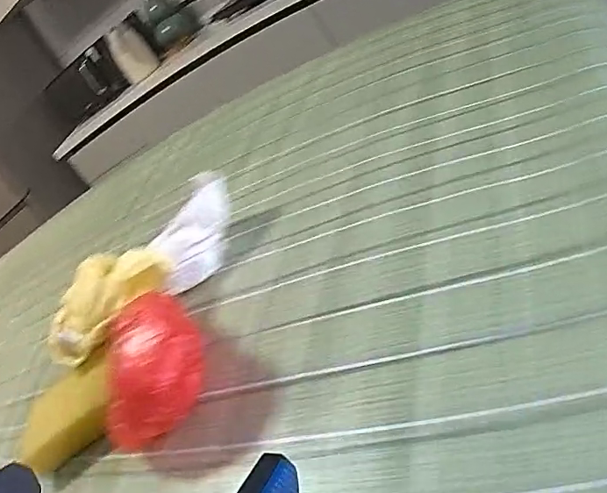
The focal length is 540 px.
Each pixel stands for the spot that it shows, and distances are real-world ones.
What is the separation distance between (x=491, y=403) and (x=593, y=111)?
0.624ft

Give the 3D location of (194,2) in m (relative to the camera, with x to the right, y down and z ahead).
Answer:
(-0.542, -1.078, 2.205)

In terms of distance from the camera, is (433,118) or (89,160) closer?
(433,118)

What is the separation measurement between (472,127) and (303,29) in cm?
150.7

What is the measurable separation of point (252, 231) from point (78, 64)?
213.1cm

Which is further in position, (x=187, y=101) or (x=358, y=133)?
(x=187, y=101)

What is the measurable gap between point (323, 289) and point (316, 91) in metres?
0.303

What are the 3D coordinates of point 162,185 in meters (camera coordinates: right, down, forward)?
(-0.162, -0.071, 0.597)

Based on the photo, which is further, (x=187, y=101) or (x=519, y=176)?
(x=187, y=101)

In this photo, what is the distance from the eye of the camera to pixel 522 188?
0.255 meters

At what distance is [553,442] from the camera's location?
153mm

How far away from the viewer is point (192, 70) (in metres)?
1.884

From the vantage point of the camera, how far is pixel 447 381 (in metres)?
0.198

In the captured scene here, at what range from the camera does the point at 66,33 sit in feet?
8.109

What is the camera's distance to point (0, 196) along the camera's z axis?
218.7 cm

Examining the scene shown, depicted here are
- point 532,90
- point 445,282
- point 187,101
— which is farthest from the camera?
point 187,101

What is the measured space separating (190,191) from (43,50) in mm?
2547

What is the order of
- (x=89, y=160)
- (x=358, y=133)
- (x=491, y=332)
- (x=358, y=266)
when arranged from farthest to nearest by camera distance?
(x=89, y=160) → (x=358, y=133) → (x=358, y=266) → (x=491, y=332)

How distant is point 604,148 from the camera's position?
0.242m

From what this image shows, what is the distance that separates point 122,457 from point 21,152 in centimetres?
235.1

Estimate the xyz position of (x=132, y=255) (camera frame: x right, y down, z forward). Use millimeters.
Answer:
(-116, 3, 350)

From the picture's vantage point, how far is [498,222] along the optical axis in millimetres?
246

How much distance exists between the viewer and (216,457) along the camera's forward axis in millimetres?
245
